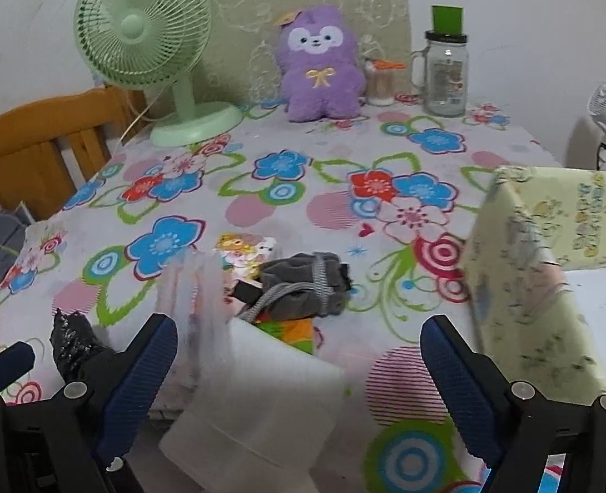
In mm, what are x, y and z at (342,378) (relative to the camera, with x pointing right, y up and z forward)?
(19, -62, 154)

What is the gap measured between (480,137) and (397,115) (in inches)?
5.79

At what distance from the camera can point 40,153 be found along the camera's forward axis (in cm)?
69.3

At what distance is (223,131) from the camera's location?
21.25 inches

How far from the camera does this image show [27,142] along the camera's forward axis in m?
0.665

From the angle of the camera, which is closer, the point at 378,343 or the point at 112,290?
the point at 378,343

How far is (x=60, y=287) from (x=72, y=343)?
0.136 metres

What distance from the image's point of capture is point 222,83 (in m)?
0.630

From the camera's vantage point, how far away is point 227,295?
0.730ft

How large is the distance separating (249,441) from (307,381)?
0.040 m

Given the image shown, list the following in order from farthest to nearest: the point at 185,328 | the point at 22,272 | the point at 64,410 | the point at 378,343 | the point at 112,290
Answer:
the point at 22,272
the point at 112,290
the point at 378,343
the point at 185,328
the point at 64,410

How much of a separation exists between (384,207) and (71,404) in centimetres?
31.0

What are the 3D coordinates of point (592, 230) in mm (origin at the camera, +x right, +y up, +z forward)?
(218, 8, 189)

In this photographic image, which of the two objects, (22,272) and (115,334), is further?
(22,272)

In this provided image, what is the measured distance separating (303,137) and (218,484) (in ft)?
1.474

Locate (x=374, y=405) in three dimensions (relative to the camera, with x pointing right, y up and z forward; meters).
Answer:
(0.043, -0.094, 0.185)

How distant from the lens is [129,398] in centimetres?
7.6

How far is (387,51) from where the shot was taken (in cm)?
57.4

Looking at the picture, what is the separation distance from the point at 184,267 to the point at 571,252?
278 mm

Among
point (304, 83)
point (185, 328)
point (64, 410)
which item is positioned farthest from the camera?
point (304, 83)

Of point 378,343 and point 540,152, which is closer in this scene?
point 378,343

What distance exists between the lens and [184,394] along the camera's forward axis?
174 mm

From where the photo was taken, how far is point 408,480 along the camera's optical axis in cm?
14.6
